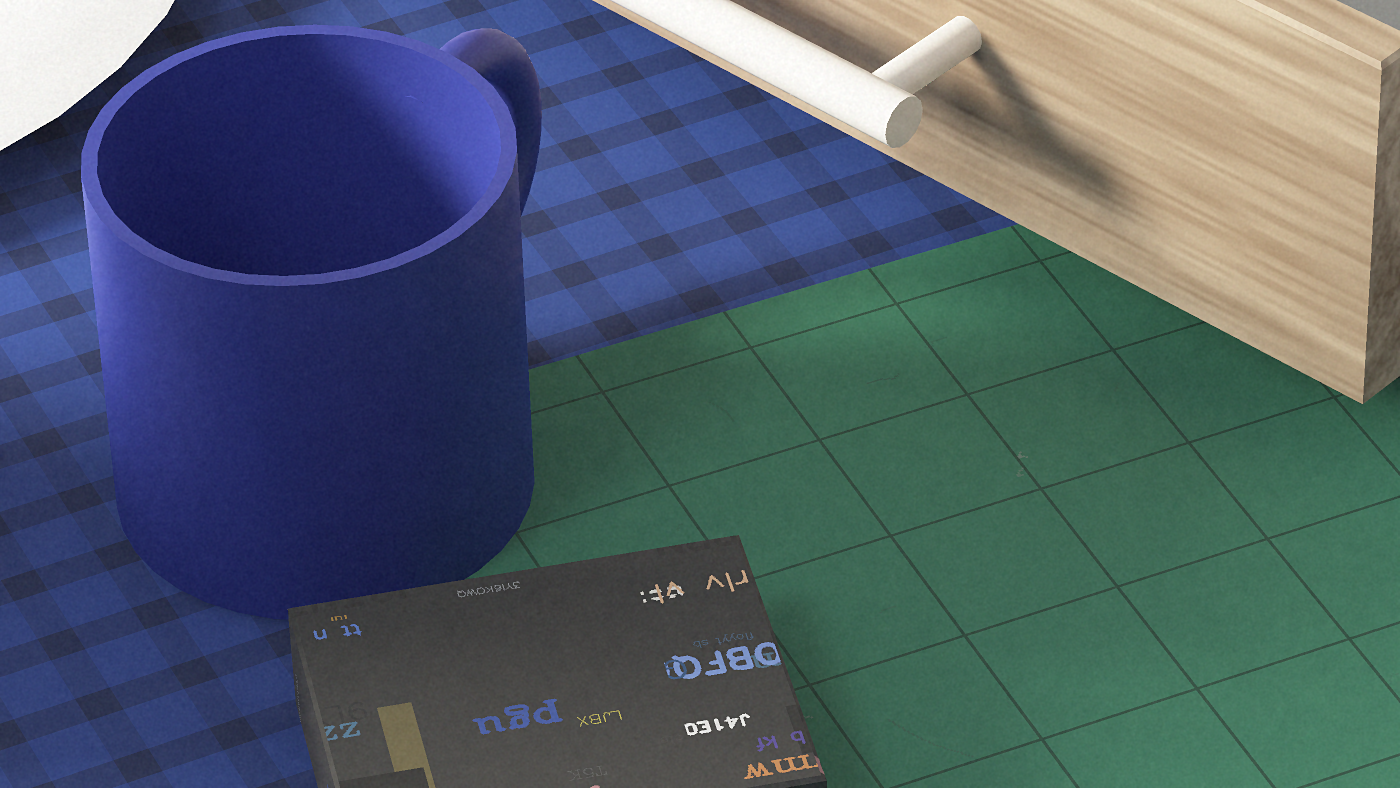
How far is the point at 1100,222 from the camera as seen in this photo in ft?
3.99

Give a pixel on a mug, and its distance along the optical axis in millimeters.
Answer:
(326, 374), 1138 millimeters

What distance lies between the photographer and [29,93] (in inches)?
50.69

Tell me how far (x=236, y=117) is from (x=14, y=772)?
0.453 feet

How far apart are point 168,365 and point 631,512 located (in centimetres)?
10.3

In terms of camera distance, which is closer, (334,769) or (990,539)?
(334,769)

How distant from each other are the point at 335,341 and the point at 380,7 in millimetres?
212

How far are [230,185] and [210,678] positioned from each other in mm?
102

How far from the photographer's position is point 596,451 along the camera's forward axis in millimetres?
1212

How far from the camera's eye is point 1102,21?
118.6 centimetres

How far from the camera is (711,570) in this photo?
1.15m

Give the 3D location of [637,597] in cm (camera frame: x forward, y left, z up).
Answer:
(114.0, 1.2, -3.8)

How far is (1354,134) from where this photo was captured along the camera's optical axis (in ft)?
3.78

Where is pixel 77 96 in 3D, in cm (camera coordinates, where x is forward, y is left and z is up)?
(128.4, 12.9, 6.2)

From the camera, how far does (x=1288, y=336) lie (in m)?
1.19

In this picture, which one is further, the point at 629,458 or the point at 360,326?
the point at 629,458

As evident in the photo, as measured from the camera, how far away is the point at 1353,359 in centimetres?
118.3
